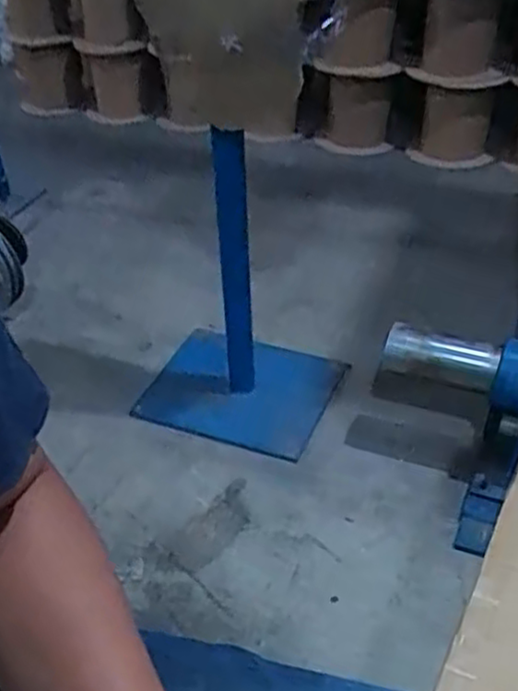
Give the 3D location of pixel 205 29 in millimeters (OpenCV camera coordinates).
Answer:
(-89, -496, 1227)

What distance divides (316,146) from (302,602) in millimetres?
1941

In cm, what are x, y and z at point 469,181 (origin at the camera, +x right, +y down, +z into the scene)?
(75.6, -57.7, 273.4)

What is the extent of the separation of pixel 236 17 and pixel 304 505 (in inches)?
36.22

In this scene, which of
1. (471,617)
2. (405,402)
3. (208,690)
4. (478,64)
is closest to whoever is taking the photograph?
(208,690)

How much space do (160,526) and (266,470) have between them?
27.3 cm

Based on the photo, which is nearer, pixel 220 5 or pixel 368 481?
pixel 220 5

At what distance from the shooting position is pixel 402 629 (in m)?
1.305

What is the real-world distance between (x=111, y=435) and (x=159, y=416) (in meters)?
0.154

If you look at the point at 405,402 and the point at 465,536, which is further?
the point at 405,402

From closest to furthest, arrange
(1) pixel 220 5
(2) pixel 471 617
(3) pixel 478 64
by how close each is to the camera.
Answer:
(2) pixel 471 617
(1) pixel 220 5
(3) pixel 478 64

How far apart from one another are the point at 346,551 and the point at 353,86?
74.08 inches

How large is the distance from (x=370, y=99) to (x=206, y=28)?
1650 mm

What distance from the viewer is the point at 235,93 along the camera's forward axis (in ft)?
4.270

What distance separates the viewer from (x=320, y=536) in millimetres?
1461

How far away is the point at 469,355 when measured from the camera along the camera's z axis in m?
1.486

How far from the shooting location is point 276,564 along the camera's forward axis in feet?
4.706

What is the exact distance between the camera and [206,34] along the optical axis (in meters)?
1.231

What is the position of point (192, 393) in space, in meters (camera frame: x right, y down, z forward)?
(-0.177, 0.133, 1.883)

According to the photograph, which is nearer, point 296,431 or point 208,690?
point 208,690

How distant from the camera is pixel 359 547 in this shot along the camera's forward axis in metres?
1.419

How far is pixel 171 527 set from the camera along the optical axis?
1.528m

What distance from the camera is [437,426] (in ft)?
5.557
